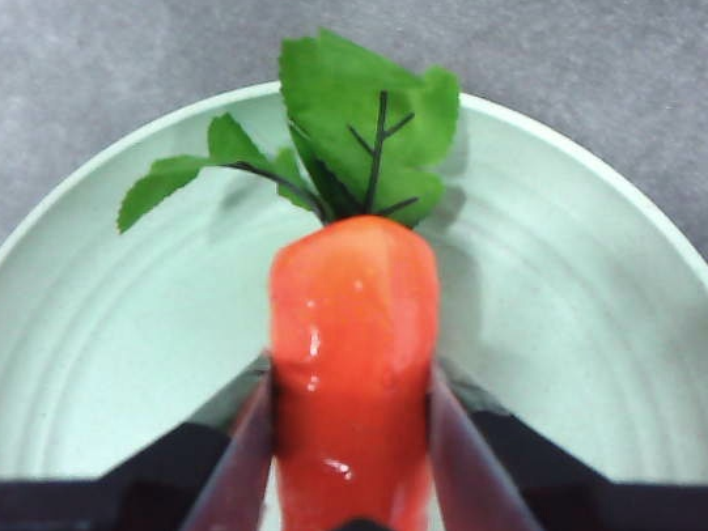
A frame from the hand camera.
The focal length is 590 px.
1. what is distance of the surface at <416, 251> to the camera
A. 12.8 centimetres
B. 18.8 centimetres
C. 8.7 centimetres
A
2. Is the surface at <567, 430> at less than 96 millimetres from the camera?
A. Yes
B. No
B
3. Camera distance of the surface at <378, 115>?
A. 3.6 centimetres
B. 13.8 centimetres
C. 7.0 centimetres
B
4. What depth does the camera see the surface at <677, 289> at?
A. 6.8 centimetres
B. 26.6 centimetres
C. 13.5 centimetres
C
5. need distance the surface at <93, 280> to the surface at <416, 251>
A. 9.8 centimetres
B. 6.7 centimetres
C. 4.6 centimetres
A
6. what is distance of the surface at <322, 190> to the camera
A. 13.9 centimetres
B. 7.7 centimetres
A
